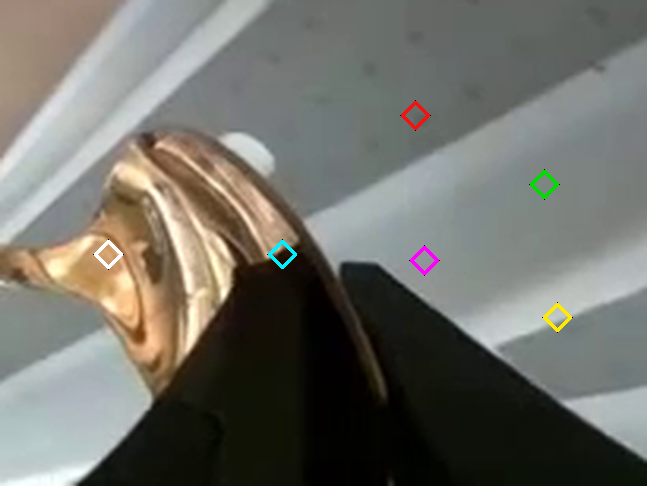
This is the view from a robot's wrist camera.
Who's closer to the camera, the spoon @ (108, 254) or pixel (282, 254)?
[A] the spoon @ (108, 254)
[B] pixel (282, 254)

B

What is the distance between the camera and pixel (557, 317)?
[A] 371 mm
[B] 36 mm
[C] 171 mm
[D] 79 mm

C

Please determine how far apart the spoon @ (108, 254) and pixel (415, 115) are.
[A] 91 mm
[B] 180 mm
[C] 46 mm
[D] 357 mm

C

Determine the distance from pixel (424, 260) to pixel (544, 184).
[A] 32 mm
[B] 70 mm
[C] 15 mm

A

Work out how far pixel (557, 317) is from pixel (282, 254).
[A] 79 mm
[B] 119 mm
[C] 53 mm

A

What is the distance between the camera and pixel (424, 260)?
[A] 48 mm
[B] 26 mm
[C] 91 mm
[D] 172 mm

D

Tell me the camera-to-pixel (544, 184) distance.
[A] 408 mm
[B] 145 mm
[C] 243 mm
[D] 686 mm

B

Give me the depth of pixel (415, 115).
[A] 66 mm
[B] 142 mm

B

